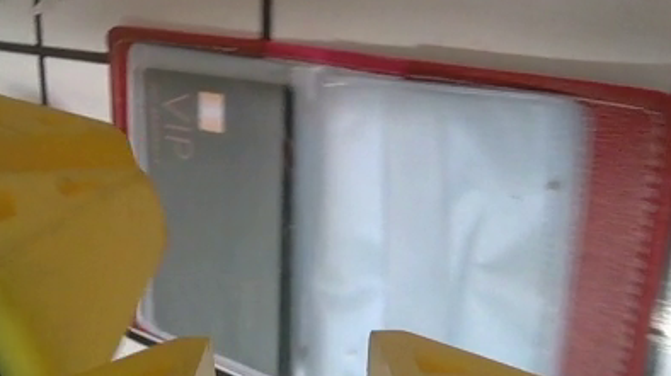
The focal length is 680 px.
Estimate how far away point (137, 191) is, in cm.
10.9
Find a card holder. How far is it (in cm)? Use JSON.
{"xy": [625, 216], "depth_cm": 13.7}
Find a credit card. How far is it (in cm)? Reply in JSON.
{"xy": [217, 216], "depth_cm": 20.1}
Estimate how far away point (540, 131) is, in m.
0.14
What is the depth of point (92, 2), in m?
0.22
